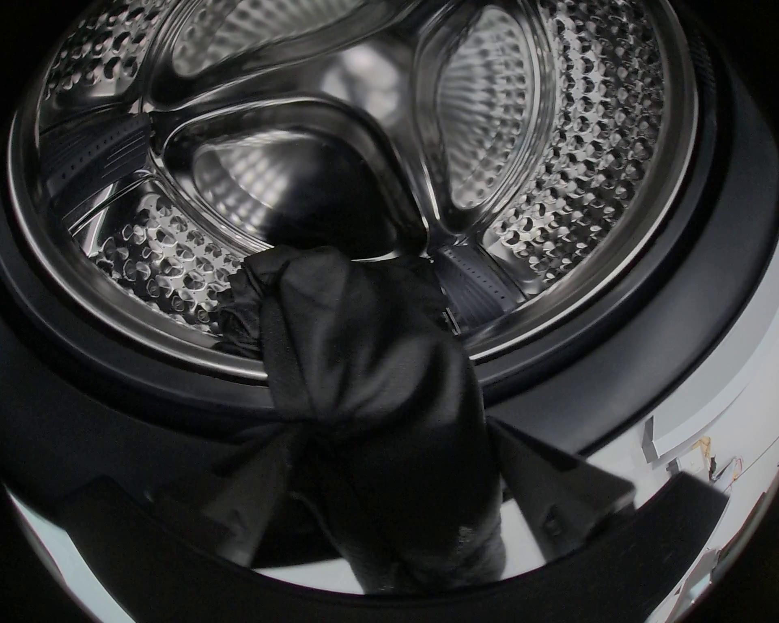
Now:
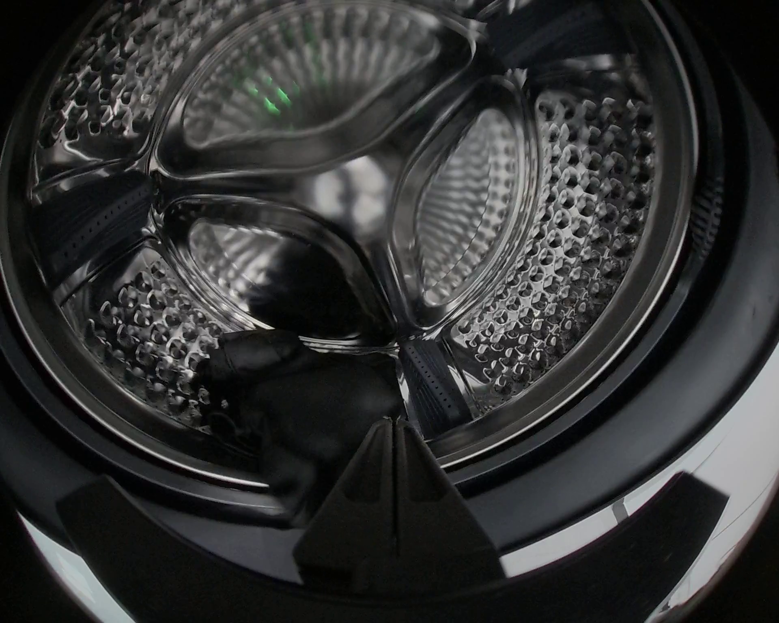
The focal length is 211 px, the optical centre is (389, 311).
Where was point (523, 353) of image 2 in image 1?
[566, 244]
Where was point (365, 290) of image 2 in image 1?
[390, 190]
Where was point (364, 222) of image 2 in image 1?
[384, 107]
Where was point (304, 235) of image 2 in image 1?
[319, 128]
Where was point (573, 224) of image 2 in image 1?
[597, 110]
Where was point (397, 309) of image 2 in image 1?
[427, 212]
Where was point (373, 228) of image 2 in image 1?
[394, 115]
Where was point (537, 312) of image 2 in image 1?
[576, 198]
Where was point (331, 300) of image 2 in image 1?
[353, 207]
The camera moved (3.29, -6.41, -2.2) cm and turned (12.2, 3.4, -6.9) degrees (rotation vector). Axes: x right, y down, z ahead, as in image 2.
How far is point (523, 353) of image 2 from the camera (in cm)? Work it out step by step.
In image 1: (566, 244)
Lens distortion: too large to triangulate
Depth by eye ≈ 22.9 cm
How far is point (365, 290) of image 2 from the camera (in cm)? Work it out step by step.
In image 1: (390, 190)
Lens distortion: too large to triangulate
Depth by eye ≈ 27.8 cm
